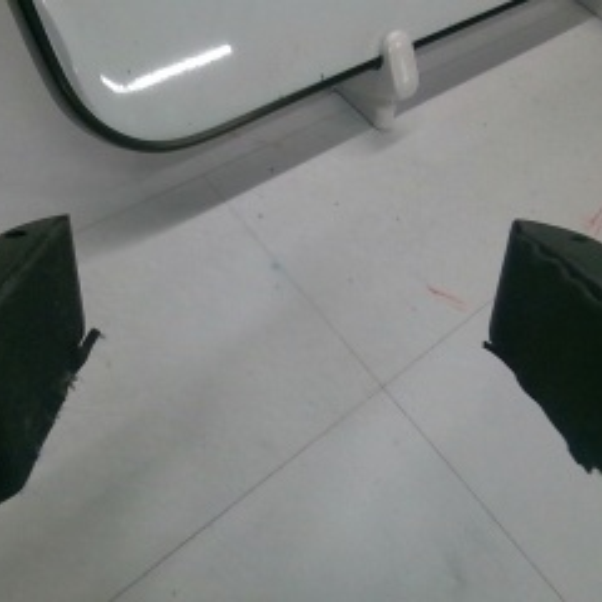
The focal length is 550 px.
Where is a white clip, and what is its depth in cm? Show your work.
Position in the image: (382, 86)
Opposite edges: (361, 111), (413, 56)
Span in pixels = √((413 - 361)² + (111 - 56)²) = 76 px
Real span ≈ 2.8 cm
Distance = focal length × real span / span in pixels = 550 × 2.8 / 76 = 20.3 cm
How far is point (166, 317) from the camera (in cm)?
16.1
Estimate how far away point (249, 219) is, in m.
0.184
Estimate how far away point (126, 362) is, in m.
0.153
